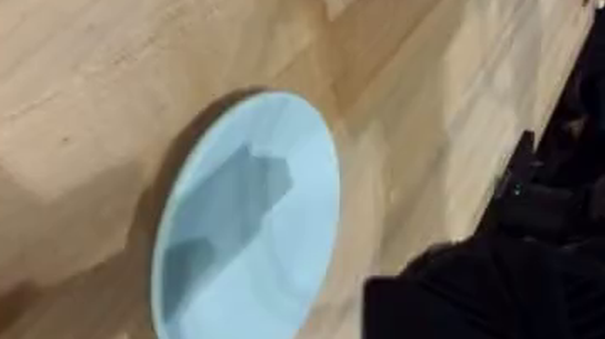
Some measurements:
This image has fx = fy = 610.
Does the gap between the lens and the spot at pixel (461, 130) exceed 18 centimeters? Yes.
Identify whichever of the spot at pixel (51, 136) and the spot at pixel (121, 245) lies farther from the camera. The spot at pixel (121, 245).
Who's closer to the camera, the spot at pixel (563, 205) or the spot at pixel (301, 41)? The spot at pixel (301, 41).
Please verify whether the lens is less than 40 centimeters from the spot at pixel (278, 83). Yes.
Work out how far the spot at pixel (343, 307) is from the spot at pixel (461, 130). 18.9 centimeters.
